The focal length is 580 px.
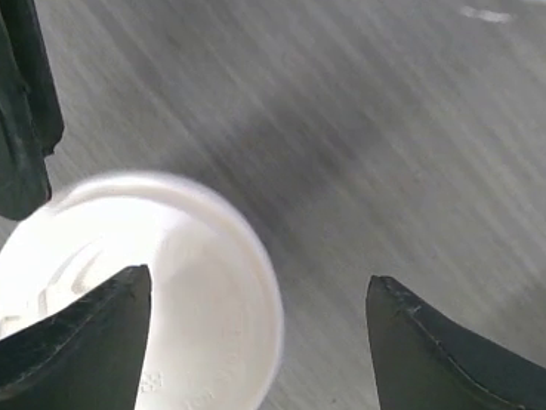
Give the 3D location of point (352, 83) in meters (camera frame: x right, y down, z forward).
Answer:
(0.038, -0.058, 0.281)

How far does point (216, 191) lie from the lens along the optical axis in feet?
0.922

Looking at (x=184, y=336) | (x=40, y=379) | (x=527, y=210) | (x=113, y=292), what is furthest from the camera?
(x=527, y=210)

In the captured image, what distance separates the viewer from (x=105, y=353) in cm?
10.9

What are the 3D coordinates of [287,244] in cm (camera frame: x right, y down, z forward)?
(0.7, 1.9, 28.1)

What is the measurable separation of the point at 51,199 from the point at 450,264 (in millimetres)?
194

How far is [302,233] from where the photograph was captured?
0.280 metres

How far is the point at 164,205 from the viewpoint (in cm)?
16.0

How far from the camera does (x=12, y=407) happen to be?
6.9cm

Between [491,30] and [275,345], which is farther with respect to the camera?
[491,30]

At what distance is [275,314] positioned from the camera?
0.167 meters

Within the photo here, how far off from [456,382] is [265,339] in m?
0.088

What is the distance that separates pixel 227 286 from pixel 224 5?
0.170 m

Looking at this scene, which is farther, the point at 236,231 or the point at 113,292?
the point at 236,231

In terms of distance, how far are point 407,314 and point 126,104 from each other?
20.9 centimetres

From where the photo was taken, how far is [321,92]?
0.281 metres

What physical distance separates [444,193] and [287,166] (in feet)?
0.251

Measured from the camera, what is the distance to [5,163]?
0.138 meters

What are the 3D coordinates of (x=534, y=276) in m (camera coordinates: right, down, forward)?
(0.126, 0.034, 0.278)

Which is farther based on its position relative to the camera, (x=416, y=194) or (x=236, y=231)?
(x=416, y=194)

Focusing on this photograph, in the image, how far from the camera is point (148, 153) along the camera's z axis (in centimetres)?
28.2

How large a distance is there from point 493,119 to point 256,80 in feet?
0.378

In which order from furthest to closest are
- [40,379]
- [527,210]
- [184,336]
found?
[527,210] > [184,336] > [40,379]
